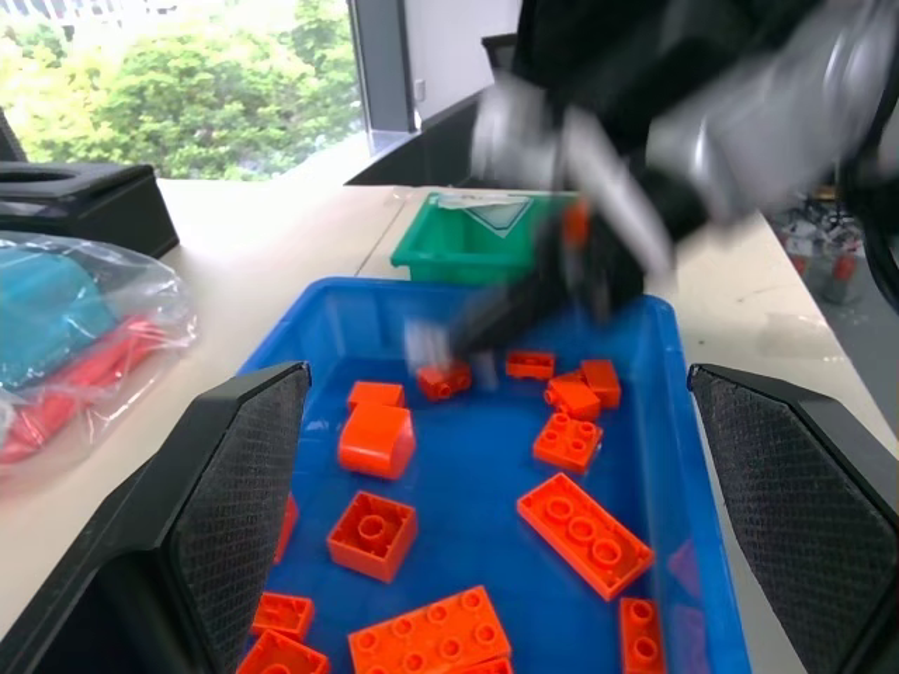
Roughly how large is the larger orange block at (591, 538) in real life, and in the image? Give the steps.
True span ≈ 6.0 cm
Opposite edges: (539, 486), (632, 579)
Span in the image = √((632 − 539)² + (579 − 486)²) = 132 px
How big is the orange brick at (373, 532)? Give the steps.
True span ≈ 3.3 cm
Opposite edges: (358, 570), (387, 500)
Span in the image = √((387 − 358)² + (570 − 500)²) = 76 px
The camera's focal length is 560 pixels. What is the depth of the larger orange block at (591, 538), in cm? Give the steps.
Distance from the camera = focal length × true span / span in the image = 560 × 6.0 / 132 = 25.5 cm
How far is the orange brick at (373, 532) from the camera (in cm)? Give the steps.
Distance from the camera = focal length × true span / span in the image = 560 × 3.3 / 76 = 24.3 cm
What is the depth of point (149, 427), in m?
0.357
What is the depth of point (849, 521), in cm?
6.2
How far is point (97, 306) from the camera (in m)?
0.386
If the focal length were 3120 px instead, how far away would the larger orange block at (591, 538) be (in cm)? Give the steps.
Distance from the camera = focal length × true span / span in the image = 3120 × 6.0 / 132 = 141.8 cm
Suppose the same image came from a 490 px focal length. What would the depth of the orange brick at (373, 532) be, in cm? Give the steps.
Distance from the camera = focal length × true span / span in the image = 490 × 3.3 / 76 = 21.3 cm
